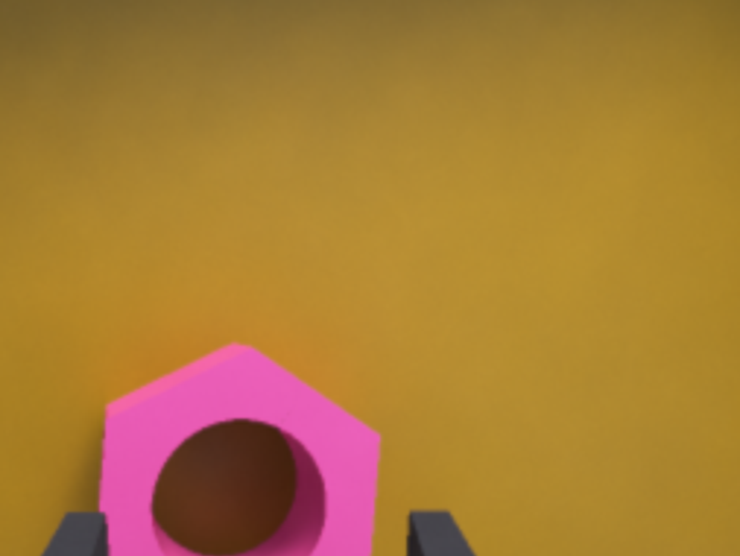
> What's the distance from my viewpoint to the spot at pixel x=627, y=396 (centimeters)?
16.3 cm from the camera.
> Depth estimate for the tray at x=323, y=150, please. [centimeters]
15.0 cm or so.
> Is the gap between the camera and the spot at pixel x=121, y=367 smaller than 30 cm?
yes
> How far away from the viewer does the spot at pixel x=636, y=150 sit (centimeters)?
16.5 cm.
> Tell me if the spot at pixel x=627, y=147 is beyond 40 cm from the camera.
no
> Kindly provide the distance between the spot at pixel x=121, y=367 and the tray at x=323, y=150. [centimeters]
My estimate is 4.8 cm.
